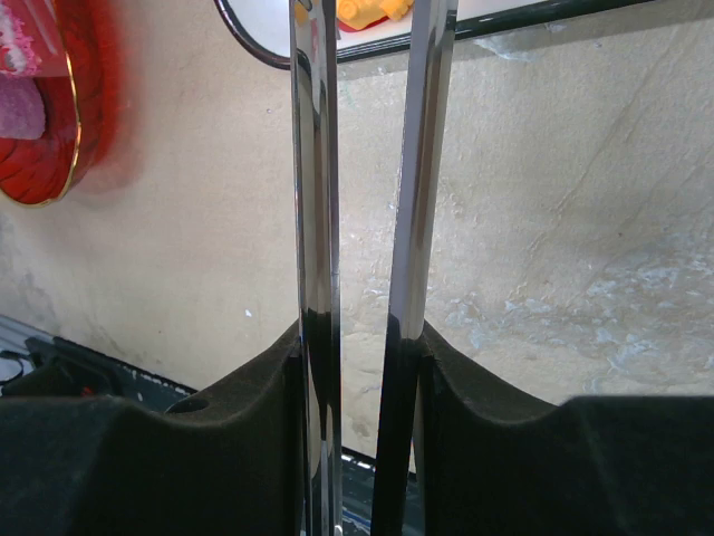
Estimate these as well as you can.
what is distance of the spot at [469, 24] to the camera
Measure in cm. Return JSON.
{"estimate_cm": 14.0}
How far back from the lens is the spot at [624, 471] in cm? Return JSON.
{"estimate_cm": 3.1}
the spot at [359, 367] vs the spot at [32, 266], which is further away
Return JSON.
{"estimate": "spot at [32, 266]"}
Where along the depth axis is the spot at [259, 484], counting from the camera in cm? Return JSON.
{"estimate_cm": 6.2}
